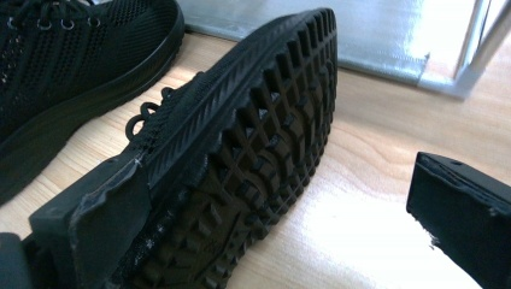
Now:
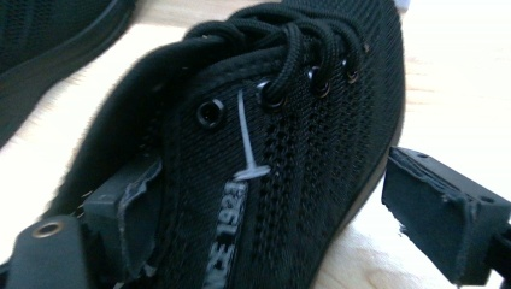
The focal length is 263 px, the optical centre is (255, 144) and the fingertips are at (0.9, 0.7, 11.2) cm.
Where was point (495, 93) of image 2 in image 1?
out of view
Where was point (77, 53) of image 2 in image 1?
[117, 93]
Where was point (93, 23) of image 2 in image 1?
[137, 65]
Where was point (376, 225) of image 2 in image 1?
out of view
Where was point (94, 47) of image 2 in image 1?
[134, 89]
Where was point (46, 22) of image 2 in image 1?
[94, 63]
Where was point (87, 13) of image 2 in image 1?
[134, 56]
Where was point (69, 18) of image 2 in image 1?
[118, 59]
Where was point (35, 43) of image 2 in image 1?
[79, 84]
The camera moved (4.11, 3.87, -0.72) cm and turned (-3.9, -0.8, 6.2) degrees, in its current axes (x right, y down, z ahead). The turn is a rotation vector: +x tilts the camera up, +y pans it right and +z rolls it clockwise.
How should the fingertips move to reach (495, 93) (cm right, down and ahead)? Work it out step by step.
Match in image 1: out of view, so can't triangulate
Depth by eye: about 15.2 cm
Right of the camera: about 14.1 cm
Down from the camera: about -3.0 cm
From the fingertips = (right, down, depth) - fingertips = (14.1, -3.0, 15.2) - (0.9, 0.7, 11.2) = (13.2, -3.7, 4.0) cm
Would the fingertips close on that exact spot? no
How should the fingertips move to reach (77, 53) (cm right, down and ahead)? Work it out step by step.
Match in image 1: (117, 93)
Lens distortion: small
Without the rotation = (117, 93) rotated by (3.9, 0.8, -6.2) degrees = (114, 90)
Parallax in x = 114 - 77 = 37 px
Pixels from centre = 114 - 255 = -141 px
Depth = (focal length * move right - pixels from centre * move ahead) / parallax = (263 * 4.11 - (-141) * (-0.72)) / 37 = (1080.93 - 101.52) / 37 = 979.41 / 37 = 26.5 cm
Right of the camera = (x - centre x) * depth / focal length = (77 - 255) * 26.5 / 263 = -17.9 cm
Down from the camera = (y - centre y) * depth / focal length = (53 - 144) * 26.5 / 263 = -9.2 cm
From the fingertips = (right, down, depth) - fingertips = (-17.9, -9.2, 26.5) - (0.9, 0.7, 11.2) = (-18.8, -9.9, 15.3) cm
Would the fingertips close on that exact spot? no
